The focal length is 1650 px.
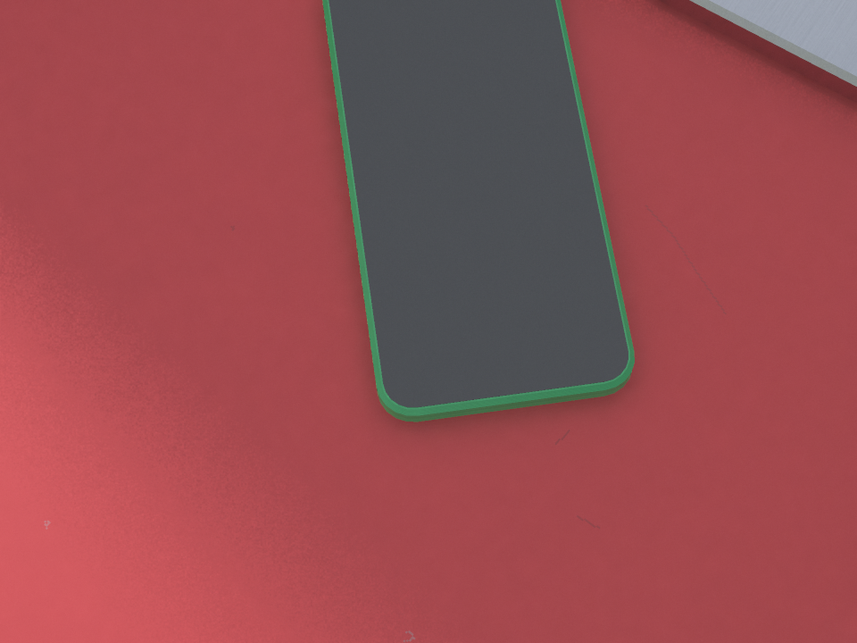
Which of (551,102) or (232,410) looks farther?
(551,102)

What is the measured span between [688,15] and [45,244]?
8.62 inches

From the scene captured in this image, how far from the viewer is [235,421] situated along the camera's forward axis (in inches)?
19.23

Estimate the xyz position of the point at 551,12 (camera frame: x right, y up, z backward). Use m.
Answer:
(0.040, 0.100, -0.536)

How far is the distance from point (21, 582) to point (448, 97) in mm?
197

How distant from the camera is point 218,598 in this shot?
18.39 inches

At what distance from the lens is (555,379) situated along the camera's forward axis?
0.484 meters

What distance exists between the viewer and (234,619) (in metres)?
0.465

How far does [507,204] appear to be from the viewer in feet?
1.665

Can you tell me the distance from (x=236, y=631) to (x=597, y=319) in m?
0.139

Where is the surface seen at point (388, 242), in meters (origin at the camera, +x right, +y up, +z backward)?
(-0.012, 0.024, -0.503)

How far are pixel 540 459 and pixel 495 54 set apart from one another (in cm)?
13.4

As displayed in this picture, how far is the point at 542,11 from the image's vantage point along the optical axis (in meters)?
0.536

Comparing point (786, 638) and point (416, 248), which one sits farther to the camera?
point (416, 248)

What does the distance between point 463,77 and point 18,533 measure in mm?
196

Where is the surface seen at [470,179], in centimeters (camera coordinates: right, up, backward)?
(1.3, 4.4, -51.1)

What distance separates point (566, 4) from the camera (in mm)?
547

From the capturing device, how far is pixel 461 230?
1.654 ft

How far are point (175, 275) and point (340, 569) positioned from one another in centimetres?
10.7

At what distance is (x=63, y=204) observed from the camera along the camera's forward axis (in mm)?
518
